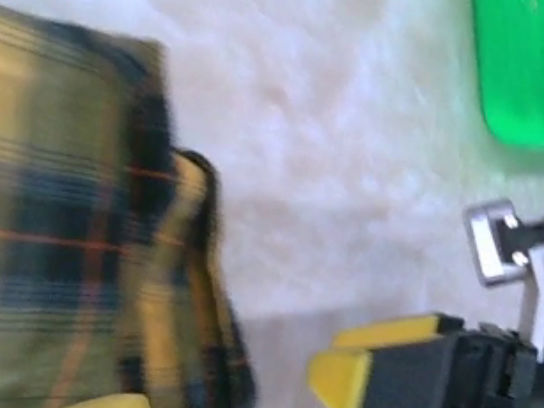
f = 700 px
What's the camera's distance to the point at (93, 91) in cm? Answer in JSON.
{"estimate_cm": 29.3}
How far do you reckon the point at (132, 116) is from the point at (424, 100) in cm? Answer in JSON.
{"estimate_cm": 27.8}
Depth to the point at (101, 334), please. [cm] Answer in JSON.
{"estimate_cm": 28.9}
Find the depth of the point at (132, 116). [cm] Answer in JSON.
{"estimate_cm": 32.4}
Of the point at (94, 25) and the point at (424, 100), is the latter farther from the camera? Answer in JSON.
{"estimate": true}
Tell me the distance from the viewpoint to the point at (367, 265). [cm] Answer in JSON.
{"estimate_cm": 47.4}
Please tell me the depth of the point at (454, 295) as seen from the camera. [cm] Answer in JSON.
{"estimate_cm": 53.7}
Measure the point at (101, 334) to the point at (454, 295), straight line. [cm] Answer in JSON.
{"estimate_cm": 32.5}
